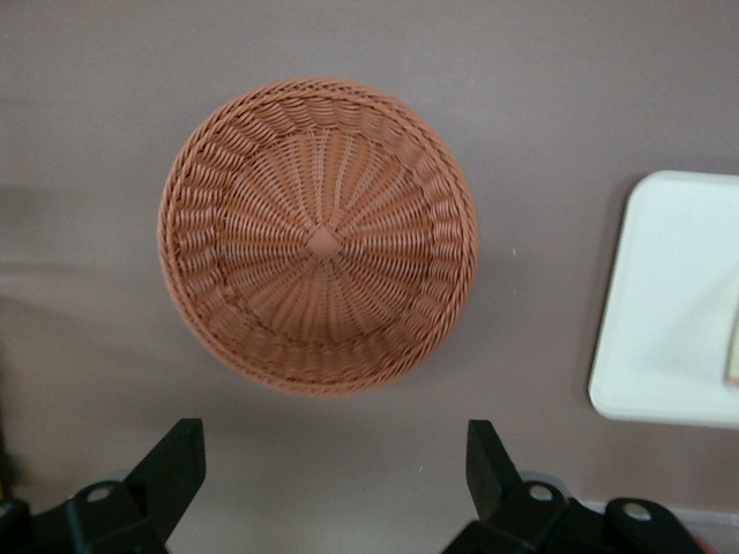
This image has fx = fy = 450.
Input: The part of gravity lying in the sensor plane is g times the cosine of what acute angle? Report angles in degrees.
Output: 77°.
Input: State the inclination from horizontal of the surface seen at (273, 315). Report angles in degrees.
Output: 3°.
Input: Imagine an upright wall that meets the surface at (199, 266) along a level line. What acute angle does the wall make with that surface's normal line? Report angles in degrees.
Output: 59°.
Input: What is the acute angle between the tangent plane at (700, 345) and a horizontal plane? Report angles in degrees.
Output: 0°.
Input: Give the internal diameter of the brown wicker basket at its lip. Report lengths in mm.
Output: 274 mm.
